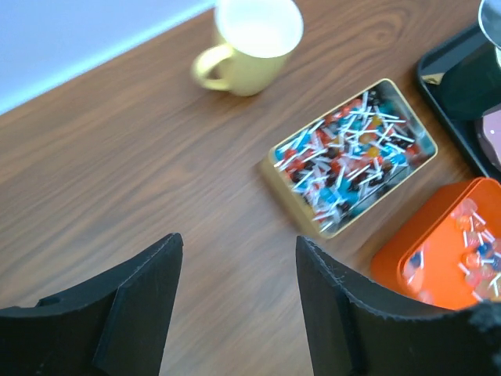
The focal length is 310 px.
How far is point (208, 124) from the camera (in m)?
0.366
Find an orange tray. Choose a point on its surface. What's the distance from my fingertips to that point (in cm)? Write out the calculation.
Where the fingertips would meet: at (238, 241), depth ≈ 14.8 cm
Orange tray: at (432, 226), depth ≈ 35.3 cm
Forward = object depth − fingertip depth = 35.3 − 14.8 = 20.5 cm
Right of the fingertips ≈ 21.4 cm
Down from the fingertips ≈ 1.8 cm
Distance = √(forward² + right² + down²) = √(20.5² + 21.4² + 1.8²) = 29.7 cm
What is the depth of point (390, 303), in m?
0.070
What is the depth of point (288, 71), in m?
0.402
